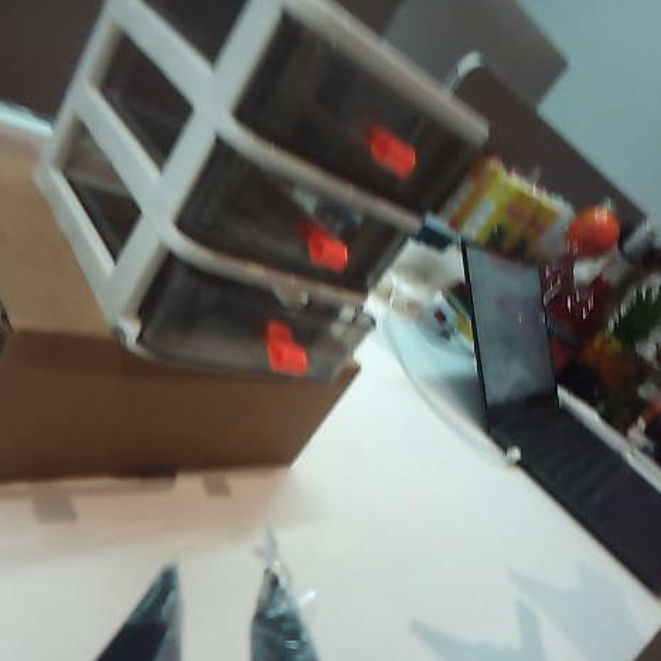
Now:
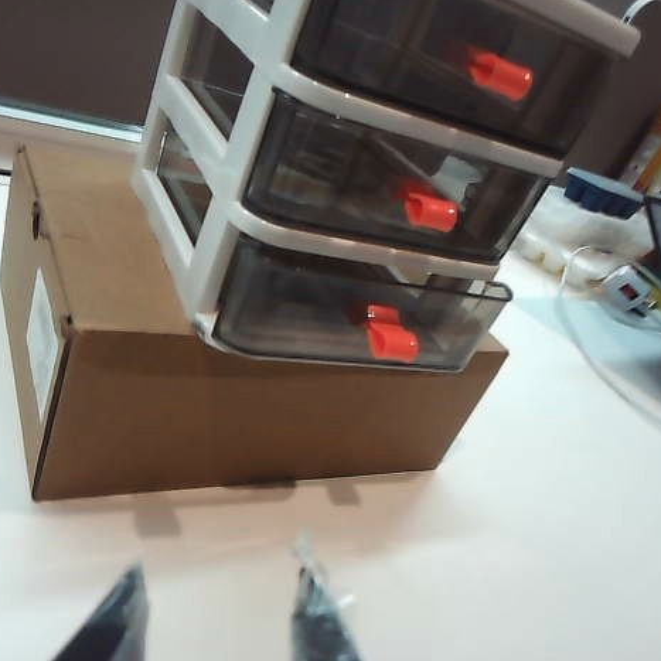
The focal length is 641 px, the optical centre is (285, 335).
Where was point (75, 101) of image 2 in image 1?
out of view
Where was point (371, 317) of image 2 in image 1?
[271, 335]
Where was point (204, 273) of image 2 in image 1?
[129, 284]
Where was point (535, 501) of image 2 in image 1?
[369, 493]
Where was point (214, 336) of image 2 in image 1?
[138, 342]
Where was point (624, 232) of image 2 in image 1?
[440, 265]
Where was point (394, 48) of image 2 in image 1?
[317, 122]
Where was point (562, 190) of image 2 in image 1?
hidden
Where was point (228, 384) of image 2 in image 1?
[135, 383]
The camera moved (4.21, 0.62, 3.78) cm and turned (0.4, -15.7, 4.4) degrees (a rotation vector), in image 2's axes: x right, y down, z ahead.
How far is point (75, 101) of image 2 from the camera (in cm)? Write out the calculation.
Match in image 1: out of view, so can't triangulate
Depth by eye: about 63.1 cm
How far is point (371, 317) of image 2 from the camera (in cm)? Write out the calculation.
Match in image 1: (271, 335)
Lens distortion: small
Without the rotation = (271, 335) rotated by (-0.4, 15.7, -4.4) degrees = (450, 334)
Shift in x = 450 - 371 = 79 px
Pixels from centre = 450 - 285 = 165 px
Depth = (focal length * move right - pixels from centre * move ahead) / shift = (641 * 4.21 - 165 * 3.78) / 79 = (2698.61 - 623.7) / 79 = 2074.91 / 79 = 26.3 cm
